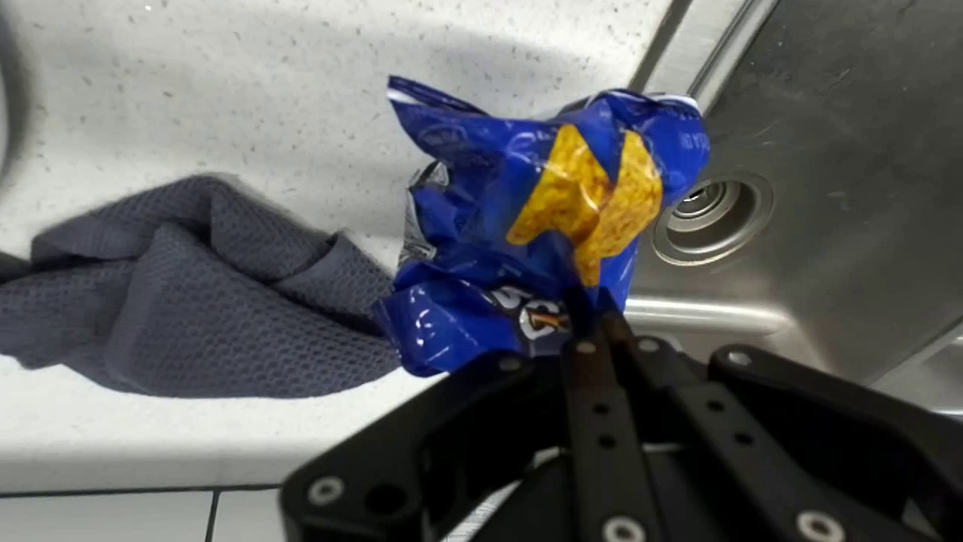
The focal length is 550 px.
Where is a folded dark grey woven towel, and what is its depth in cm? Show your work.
Position in the image: (203, 300)
Endpoints: (199, 175), (199, 398)
Span in pixels = 398 − 175 = 223 px
Physical span ≈ 10.7 cm
Distance = focal length × physical span ÷ span in pixels = 550 × 10.7 ÷ 223 = 26.4 cm
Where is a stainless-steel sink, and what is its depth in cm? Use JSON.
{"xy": [866, 187], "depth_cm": 47.5}
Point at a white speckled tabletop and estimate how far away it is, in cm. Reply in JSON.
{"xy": [263, 98], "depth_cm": 23.0}
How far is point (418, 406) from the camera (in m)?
0.107
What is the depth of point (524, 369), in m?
0.119
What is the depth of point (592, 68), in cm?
24.1
